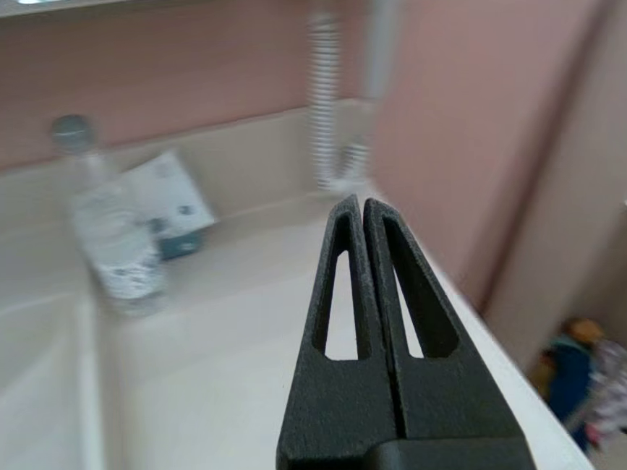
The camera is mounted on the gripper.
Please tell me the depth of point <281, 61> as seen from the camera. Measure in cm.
51.4 centimeters
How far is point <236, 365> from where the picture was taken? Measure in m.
0.481 meters
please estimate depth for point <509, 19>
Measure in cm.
54.6 centimeters
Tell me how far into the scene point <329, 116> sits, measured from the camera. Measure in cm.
49.0 centimeters
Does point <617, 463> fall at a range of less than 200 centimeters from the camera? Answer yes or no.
yes
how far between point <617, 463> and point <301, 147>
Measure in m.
1.130 meters
